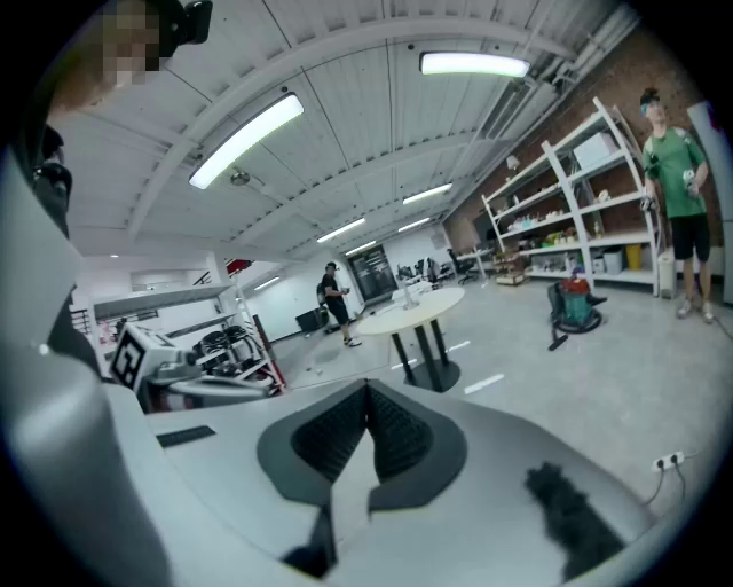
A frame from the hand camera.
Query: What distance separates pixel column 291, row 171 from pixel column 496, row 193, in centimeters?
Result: Around 374.5 cm, point to point.
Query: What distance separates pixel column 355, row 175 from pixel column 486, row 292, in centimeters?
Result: Around 347.7 cm, point to point.
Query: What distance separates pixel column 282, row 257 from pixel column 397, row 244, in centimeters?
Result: Around 379.6 cm, point to point.
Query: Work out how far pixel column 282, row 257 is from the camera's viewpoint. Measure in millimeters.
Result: Pixel column 282, row 257 sits about 4731 mm away.
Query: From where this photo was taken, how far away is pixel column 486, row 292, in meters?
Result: 3.384 m, roughly.
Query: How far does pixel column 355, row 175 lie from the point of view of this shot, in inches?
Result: It's 96.8 in away.
